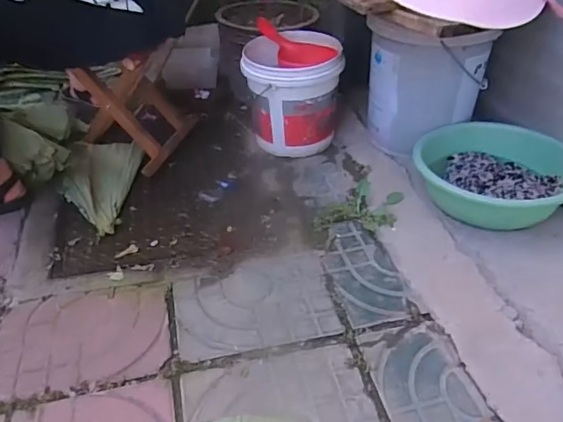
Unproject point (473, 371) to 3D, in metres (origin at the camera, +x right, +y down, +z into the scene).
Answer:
(0.313, 0.262, 0.813)

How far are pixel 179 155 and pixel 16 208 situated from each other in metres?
0.409

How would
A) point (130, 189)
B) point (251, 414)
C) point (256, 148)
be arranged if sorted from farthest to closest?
point (256, 148) → point (130, 189) → point (251, 414)

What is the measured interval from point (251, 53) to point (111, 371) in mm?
837

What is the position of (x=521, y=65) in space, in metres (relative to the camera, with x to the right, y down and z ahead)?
(0.538, -0.326, 1.119)

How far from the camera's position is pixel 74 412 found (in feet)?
2.501

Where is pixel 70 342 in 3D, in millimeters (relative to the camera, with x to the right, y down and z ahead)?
(-364, 227, 862)

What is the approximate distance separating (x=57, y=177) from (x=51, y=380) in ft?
1.845

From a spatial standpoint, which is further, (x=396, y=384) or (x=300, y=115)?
(x=300, y=115)

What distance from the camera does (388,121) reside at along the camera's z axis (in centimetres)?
119.8

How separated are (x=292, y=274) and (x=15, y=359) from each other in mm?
505

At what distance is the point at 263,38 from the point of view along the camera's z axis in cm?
130.5

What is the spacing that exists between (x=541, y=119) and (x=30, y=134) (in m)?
1.139

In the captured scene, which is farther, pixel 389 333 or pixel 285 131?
pixel 285 131

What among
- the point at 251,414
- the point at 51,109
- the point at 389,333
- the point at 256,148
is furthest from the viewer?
the point at 256,148

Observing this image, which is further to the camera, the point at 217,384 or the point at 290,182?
the point at 290,182

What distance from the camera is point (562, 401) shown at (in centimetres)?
73.1

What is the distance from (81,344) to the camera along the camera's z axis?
0.860m

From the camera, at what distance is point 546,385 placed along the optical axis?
756 millimetres

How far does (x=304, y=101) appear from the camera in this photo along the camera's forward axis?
3.949ft

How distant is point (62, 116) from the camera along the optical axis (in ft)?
3.641

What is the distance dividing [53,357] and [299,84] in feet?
2.586

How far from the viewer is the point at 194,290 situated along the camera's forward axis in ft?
3.104
